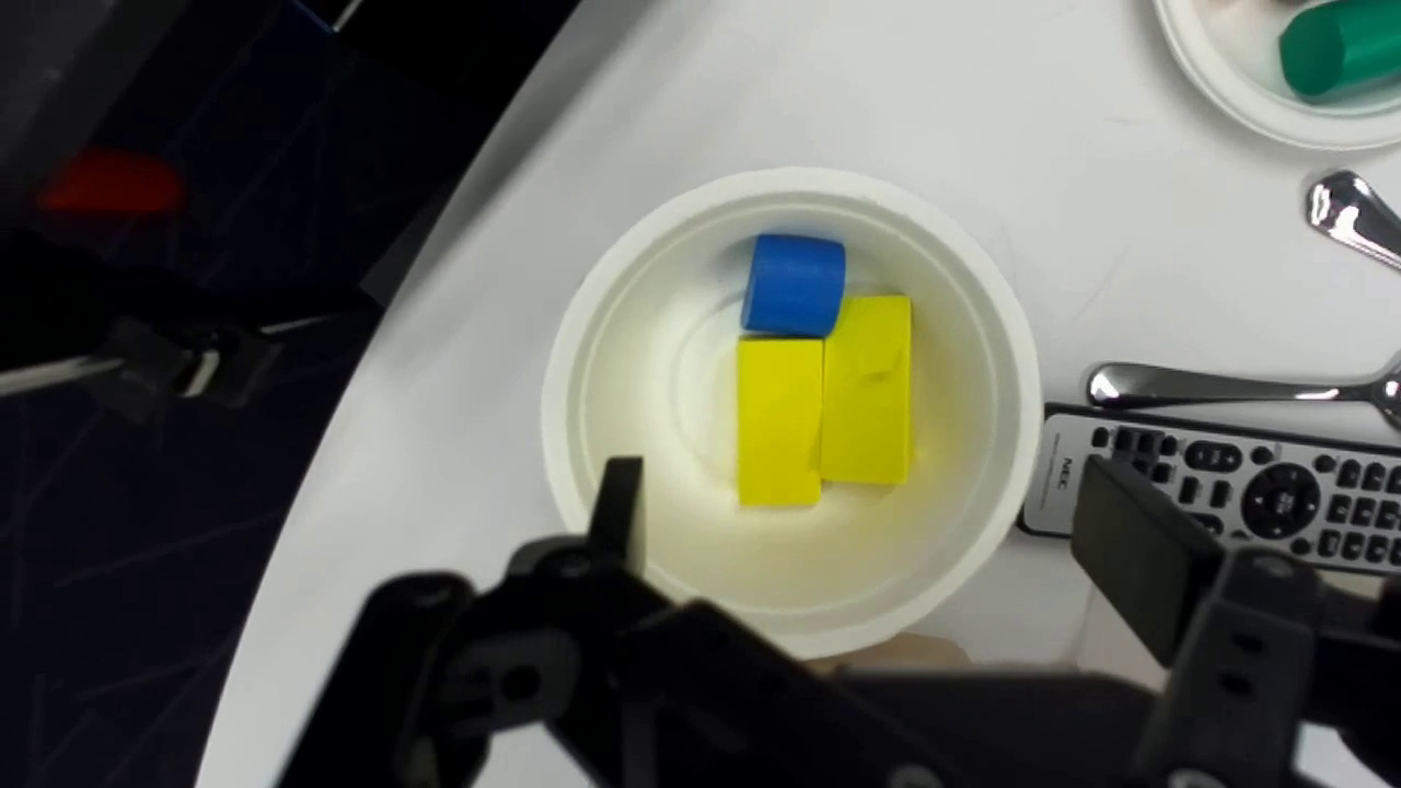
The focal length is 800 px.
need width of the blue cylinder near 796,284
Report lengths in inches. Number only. 1.2
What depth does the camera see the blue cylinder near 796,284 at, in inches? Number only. 10.4
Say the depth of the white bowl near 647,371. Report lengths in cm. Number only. 29.1
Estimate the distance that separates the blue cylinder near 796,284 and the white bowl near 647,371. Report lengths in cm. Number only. 6.4
